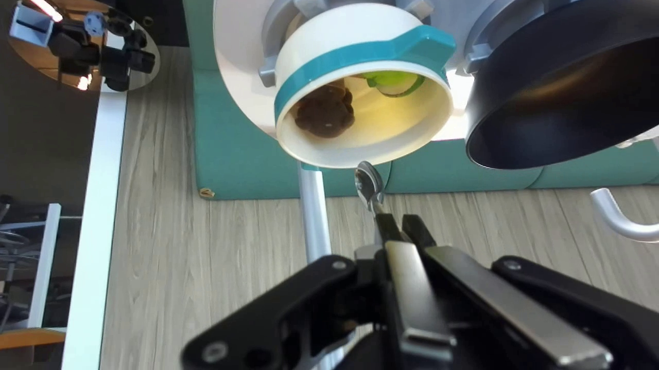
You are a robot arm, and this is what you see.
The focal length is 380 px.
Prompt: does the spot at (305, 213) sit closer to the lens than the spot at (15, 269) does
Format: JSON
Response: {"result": true}

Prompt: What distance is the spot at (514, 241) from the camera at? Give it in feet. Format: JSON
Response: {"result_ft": 5.7}

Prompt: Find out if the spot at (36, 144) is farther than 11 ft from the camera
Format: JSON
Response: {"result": false}

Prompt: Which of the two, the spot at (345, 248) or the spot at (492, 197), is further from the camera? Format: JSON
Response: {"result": "spot at (492, 197)"}

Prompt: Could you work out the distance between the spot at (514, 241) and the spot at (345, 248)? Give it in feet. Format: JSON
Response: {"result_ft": 2.7}

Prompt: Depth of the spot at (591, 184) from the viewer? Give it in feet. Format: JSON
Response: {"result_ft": 6.4}

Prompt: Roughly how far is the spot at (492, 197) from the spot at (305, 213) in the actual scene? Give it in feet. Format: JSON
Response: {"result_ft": 5.4}

